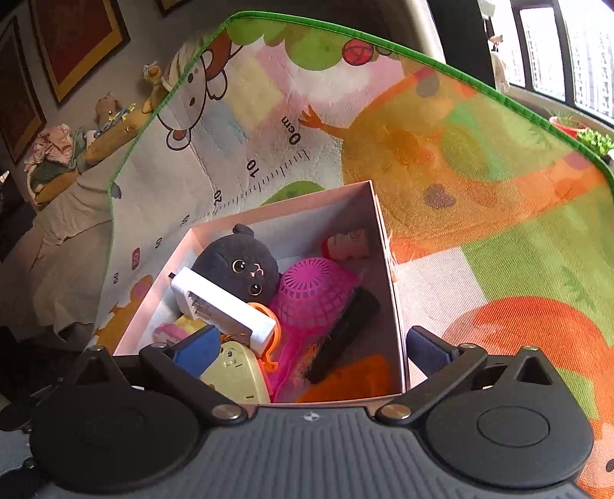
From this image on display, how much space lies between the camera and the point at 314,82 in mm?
350

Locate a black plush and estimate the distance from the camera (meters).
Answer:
[242, 269], 0.214 meters

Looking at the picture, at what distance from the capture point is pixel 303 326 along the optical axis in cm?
19.7

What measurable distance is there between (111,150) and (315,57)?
1221 millimetres

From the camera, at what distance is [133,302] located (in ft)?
1.066

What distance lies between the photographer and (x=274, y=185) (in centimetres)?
44.4

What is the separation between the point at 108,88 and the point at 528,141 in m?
1.702

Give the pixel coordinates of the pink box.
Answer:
[388,269]

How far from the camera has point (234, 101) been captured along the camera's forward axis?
1.392ft

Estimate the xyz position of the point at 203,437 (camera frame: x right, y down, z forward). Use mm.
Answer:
(-21, 37, 45)

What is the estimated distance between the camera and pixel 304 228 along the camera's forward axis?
271mm

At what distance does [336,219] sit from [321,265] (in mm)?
53

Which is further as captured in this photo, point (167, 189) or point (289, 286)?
point (167, 189)

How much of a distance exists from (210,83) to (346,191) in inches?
14.53

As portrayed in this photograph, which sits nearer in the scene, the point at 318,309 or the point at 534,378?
the point at 534,378

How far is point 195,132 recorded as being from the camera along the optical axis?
49.7 cm

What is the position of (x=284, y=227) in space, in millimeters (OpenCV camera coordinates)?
(-21, -21, 273)

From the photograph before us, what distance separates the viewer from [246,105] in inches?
16.45

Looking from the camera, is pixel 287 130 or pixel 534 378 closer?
pixel 534 378
